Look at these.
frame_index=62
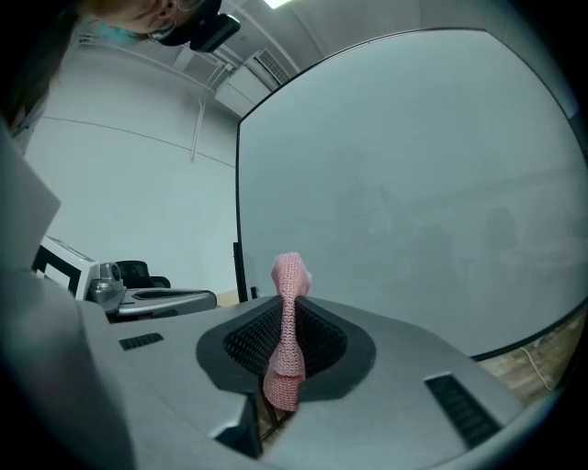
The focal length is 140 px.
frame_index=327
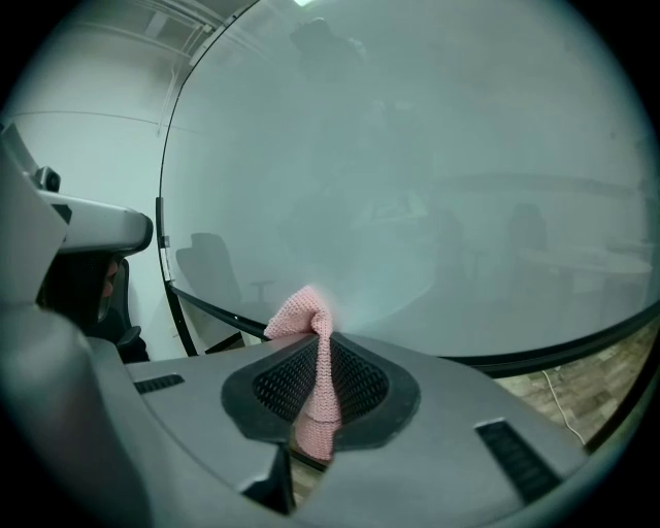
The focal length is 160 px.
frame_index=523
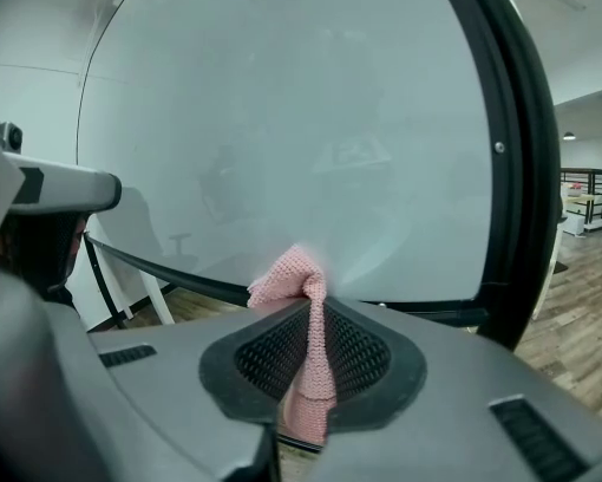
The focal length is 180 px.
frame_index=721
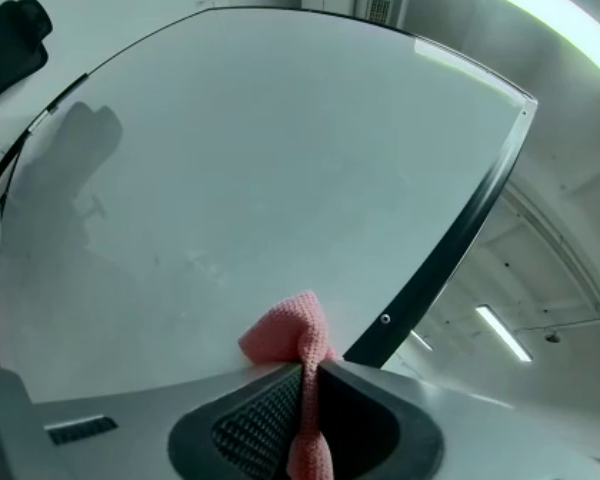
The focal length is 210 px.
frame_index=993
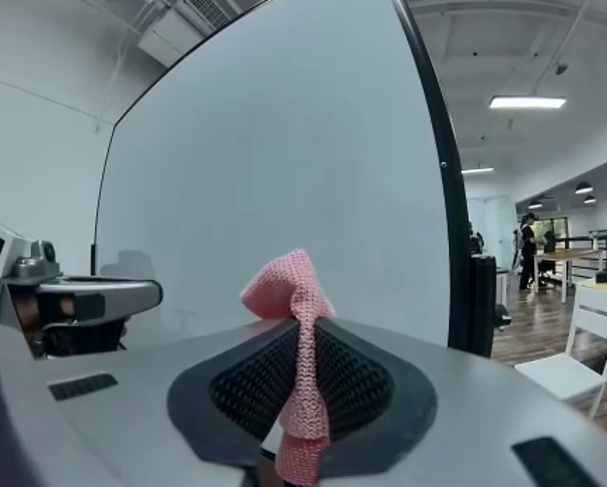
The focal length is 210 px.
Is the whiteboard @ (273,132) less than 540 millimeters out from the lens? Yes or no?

yes

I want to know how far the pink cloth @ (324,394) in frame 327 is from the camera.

roughly 94 millimeters

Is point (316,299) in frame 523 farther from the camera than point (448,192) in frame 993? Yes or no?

no

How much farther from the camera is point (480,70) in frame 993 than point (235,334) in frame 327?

376 millimeters

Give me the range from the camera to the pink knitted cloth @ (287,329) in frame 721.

roughly 109 millimeters

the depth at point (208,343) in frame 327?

roughly 1103 millimeters

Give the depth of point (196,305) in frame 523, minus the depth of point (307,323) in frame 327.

1373 millimeters

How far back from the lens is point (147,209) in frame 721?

roughly 179 millimeters

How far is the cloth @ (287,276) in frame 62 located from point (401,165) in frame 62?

roughly 289 millimeters

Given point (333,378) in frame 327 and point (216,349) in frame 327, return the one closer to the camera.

point (333,378) in frame 327

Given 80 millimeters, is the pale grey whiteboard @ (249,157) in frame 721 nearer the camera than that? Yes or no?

no

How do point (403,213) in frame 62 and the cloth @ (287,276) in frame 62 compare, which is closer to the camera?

the cloth @ (287,276) in frame 62

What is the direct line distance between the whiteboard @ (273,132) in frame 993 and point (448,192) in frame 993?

roughly 231 millimeters

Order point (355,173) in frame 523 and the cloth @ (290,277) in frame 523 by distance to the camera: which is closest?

point (355,173) in frame 523

